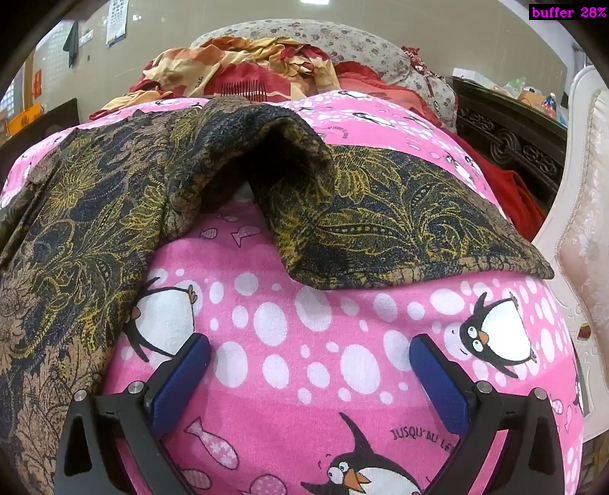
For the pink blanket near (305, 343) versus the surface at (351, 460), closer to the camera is the surface at (351, 460).
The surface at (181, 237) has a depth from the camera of 12.5 centimeters.
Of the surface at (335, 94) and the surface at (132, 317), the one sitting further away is the surface at (335, 94).
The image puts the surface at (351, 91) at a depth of 31.2 centimeters.
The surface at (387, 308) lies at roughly 10.6 centimeters from the camera.
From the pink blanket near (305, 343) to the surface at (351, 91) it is 40.2 centimeters.
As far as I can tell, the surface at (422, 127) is 24.2 centimeters from the camera.
